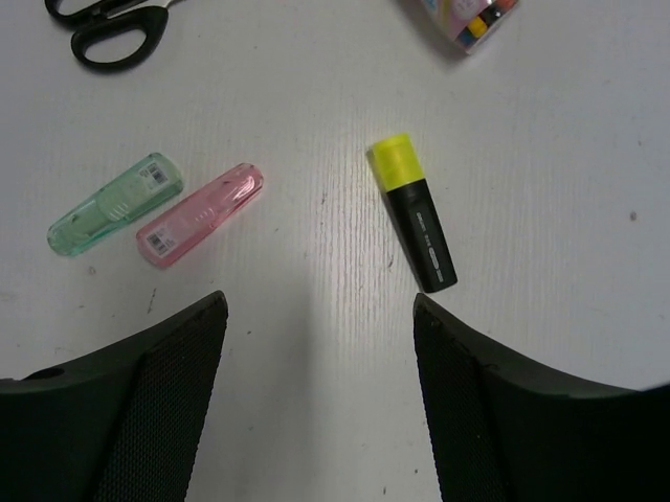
Could you tell me whether the pink capsule would fit into a gap 5 centimetres wide? Write 1 for yes and 0 for no. 1
Tell me how wide the yellow-capped black highlighter is. Say it as you would aloud. Three centimetres.
Exceeds 1.1 centimetres in width: the green marker at <152, 182>? Write 1 for yes and 0 for no. 1
From end to end, how long is the yellow-capped black highlighter? Say it as you would aloud. Ten centimetres.
Can you measure the scissors at <101, 21> to the green marker at <152, 182>? Say it as you would aloud. Ten centimetres.
